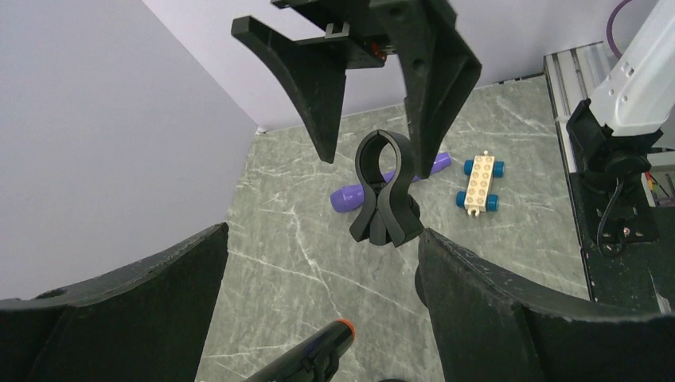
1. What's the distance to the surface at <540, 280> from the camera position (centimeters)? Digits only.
47.6
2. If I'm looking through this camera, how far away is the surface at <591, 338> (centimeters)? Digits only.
4.8
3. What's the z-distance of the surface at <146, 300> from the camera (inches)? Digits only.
3.4
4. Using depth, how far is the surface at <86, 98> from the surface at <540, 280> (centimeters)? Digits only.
77.6
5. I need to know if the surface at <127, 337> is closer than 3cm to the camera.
No
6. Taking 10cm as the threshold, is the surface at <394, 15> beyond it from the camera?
Yes
